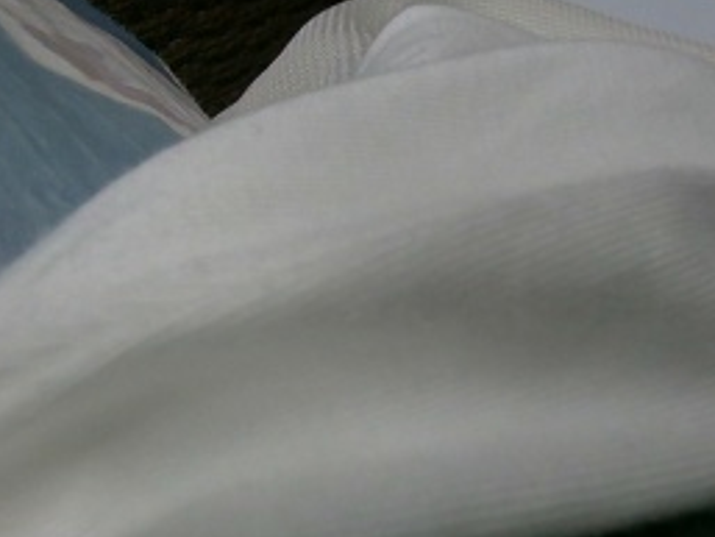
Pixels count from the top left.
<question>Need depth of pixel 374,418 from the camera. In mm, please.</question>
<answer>Approximately 64 mm</answer>
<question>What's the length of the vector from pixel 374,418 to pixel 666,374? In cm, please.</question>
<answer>Approximately 3.4 cm</answer>
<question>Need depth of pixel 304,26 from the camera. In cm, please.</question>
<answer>Approximately 28.0 cm</answer>
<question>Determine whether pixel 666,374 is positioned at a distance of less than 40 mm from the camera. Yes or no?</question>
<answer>No</answer>
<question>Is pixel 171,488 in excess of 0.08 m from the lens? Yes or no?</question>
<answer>No</answer>
